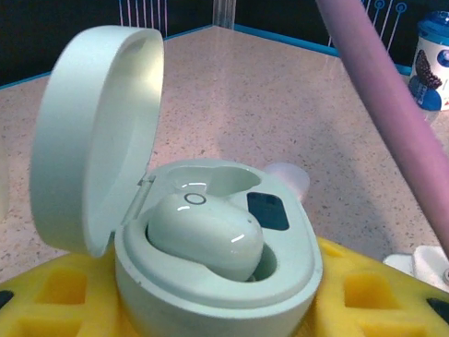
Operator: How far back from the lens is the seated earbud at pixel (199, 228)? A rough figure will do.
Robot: The estimated depth of the seated earbud at pixel (199, 228) from the camera is 0.06 m.
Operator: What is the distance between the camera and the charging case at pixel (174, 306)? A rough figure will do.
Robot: The depth of the charging case at pixel (174, 306) is 0.05 m.
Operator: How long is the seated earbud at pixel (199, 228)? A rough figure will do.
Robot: The physical length of the seated earbud at pixel (199, 228) comes to roughly 0.02 m.
